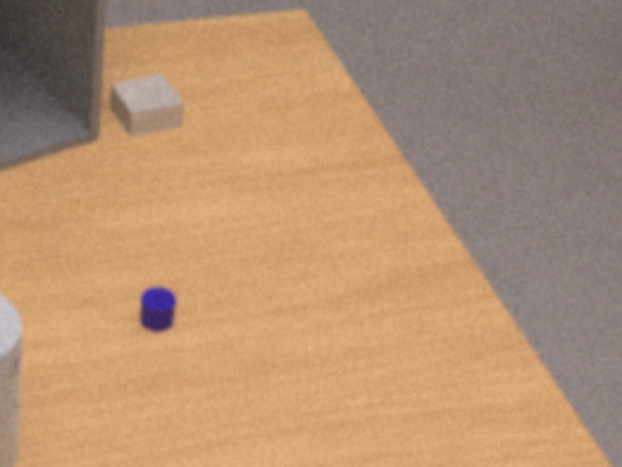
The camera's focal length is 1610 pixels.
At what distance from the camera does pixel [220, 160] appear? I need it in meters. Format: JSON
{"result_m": 1.27}
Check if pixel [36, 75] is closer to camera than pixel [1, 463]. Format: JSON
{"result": false}
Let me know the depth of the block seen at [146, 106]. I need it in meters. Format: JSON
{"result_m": 1.27}
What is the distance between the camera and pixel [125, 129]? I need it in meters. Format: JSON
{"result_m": 1.29}
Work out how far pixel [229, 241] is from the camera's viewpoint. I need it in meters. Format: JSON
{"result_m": 1.19}
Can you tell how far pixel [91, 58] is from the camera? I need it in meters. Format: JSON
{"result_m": 1.22}
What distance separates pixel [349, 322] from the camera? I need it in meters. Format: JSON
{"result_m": 1.14}
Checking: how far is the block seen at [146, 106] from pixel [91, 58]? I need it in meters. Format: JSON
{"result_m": 0.07}
